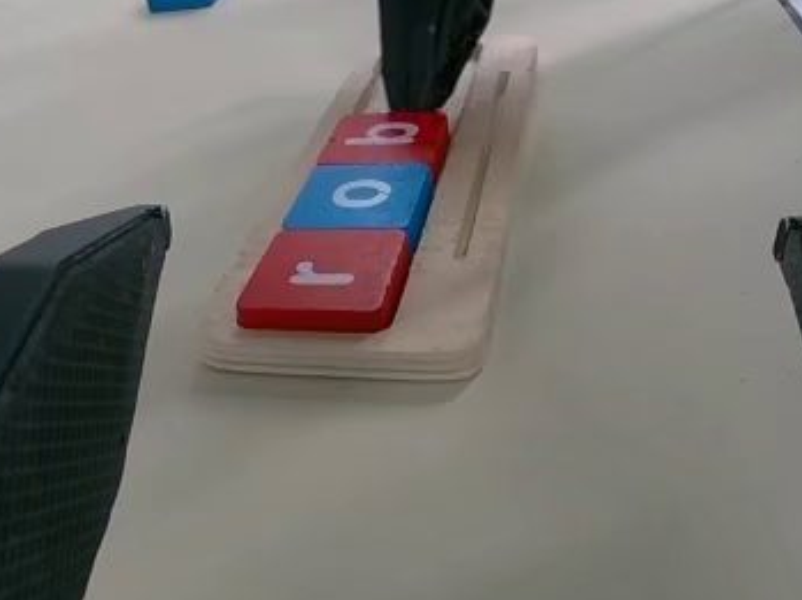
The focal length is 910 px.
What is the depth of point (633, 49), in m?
0.308
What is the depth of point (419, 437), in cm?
16.6
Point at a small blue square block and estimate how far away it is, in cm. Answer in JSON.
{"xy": [341, 198], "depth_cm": 21.1}
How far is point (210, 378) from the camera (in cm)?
18.8
